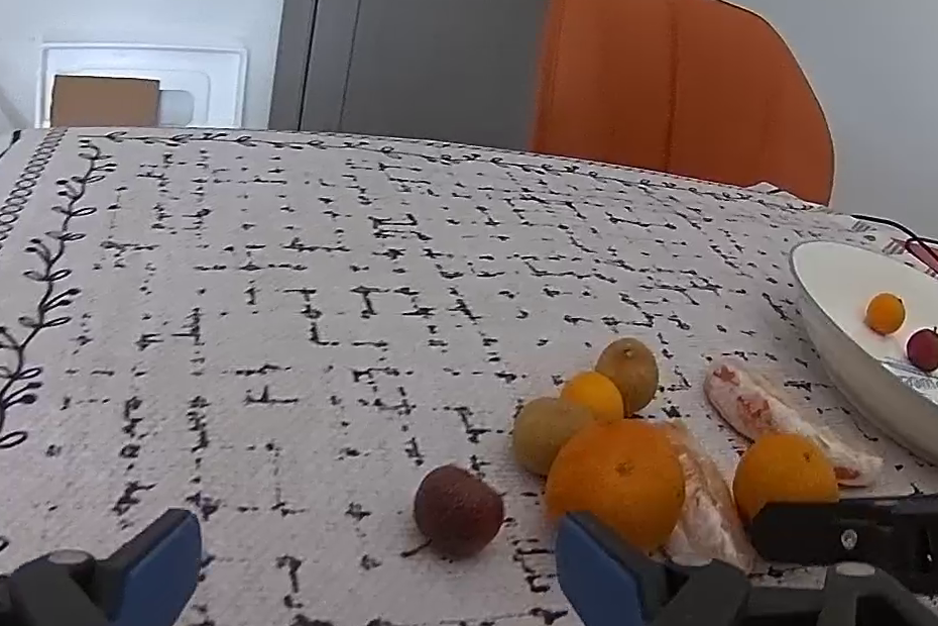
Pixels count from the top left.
Input: True or false: from the camera, it is false that the small orange at (785, 470) is left of the large orange at (611, 470)?
Output: true
Input: Should a rope on the small orange at (785, 470) be pulled rightwards to centre it in the frame?
Output: no
Input: Which way would a fan aimed from the dark red fruit at (454, 506) at the large orange at (611, 470) push the air, left or right as seen by the camera?
Output: right
